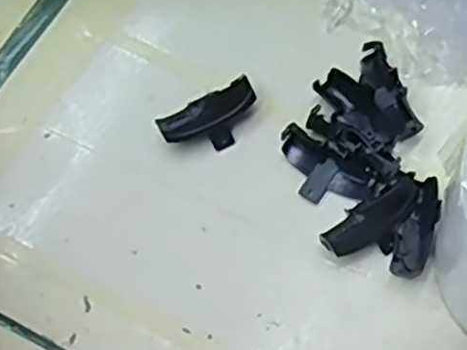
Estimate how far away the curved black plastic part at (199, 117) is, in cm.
28.4
